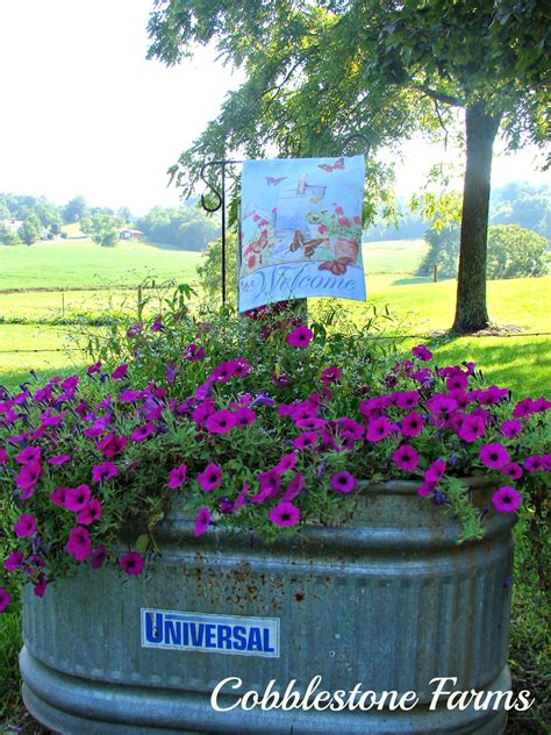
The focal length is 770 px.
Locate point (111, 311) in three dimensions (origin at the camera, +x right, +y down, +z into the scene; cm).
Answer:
(-63, -22, 294)

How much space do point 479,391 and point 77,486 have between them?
3.68 feet

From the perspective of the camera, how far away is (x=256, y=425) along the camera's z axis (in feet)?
6.34

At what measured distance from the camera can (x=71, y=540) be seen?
173 centimetres

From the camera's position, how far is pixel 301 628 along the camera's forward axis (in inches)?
71.5

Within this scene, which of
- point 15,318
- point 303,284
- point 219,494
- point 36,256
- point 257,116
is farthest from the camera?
point 36,256

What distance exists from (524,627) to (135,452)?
159cm

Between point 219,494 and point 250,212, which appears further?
point 250,212

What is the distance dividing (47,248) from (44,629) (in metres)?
72.7

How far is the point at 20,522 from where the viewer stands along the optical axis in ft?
5.85

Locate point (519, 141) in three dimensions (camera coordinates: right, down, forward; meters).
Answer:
(4.06, -3.77, 12.80)

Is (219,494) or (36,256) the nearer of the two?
(219,494)

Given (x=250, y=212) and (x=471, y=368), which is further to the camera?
(x=250, y=212)

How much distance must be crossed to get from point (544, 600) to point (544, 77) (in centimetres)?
501

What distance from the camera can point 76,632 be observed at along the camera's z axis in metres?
1.94

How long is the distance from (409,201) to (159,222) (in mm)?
54787

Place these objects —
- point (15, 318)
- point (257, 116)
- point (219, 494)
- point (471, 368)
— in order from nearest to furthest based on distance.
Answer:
1. point (219, 494)
2. point (471, 368)
3. point (257, 116)
4. point (15, 318)

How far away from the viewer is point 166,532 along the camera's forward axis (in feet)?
6.03

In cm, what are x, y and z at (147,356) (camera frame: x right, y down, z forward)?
(-41, -4, 247)

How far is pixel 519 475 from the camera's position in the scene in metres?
1.79

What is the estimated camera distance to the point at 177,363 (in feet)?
7.94

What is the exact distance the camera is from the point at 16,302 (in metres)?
30.1

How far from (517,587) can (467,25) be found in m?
4.25
